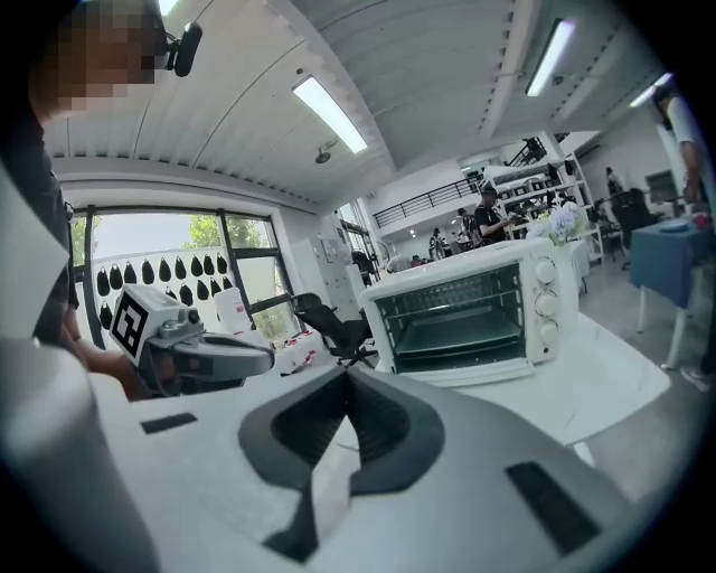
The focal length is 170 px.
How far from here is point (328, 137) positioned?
5.869 ft

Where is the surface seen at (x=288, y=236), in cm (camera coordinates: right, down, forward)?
(-108.0, -84.7, 274.1)

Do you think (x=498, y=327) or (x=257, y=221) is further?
(x=257, y=221)

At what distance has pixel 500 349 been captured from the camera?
305 mm

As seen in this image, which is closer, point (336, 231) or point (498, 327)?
point (498, 327)

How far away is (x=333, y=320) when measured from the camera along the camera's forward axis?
1.487 meters

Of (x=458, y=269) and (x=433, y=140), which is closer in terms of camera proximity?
(x=458, y=269)

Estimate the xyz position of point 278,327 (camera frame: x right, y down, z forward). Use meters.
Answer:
(-1.178, 0.665, 2.565)

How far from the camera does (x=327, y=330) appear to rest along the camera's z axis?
5.118ft

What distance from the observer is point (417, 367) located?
39.6 cm

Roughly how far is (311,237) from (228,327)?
1710 millimetres

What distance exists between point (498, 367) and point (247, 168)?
9.506 ft

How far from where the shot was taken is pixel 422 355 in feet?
1.304

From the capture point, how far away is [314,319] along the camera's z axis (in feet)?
4.929

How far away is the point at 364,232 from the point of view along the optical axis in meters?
4.942

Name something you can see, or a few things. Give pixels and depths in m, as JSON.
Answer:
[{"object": "oven door", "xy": [492, 368], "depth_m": 0.285}]

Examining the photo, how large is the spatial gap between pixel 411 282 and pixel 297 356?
218.0cm

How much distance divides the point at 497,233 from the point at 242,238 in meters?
3.554
